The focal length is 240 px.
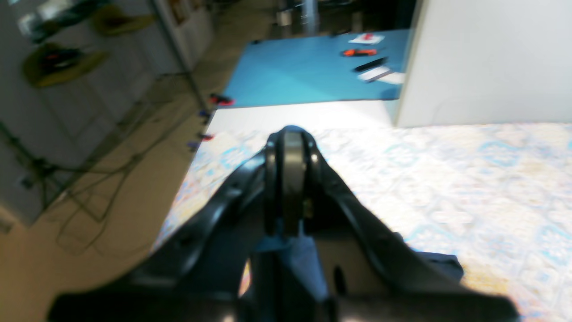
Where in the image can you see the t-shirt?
(293, 251)

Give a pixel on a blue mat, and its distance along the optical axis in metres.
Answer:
(313,72), 1.003 metres

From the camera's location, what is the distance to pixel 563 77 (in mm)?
601

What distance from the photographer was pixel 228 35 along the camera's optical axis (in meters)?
3.10

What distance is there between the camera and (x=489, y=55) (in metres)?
0.58

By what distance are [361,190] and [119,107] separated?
7.514 feet

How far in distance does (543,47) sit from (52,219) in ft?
7.88

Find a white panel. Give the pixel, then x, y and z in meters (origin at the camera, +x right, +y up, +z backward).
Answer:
(487, 62), at (0.485, 0.247, -0.591)

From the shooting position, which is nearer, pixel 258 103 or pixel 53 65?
pixel 258 103

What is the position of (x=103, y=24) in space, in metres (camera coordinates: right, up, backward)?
(-1.471, 1.090, -1.884)

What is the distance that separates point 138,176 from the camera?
5.500 feet

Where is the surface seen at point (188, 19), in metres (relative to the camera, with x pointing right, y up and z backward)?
(-1.044, 1.483, -2.480)

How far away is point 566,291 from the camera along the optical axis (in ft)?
1.37

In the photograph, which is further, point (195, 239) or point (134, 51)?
point (134, 51)

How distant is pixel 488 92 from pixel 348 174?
0.44m

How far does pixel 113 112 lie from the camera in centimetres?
203.9

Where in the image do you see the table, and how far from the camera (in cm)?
[447,179], 61.8 cm

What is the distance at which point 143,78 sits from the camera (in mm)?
2325

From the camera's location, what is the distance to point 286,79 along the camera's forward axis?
98.7 cm

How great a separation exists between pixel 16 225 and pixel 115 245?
83.2 cm

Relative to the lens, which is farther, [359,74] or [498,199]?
[359,74]
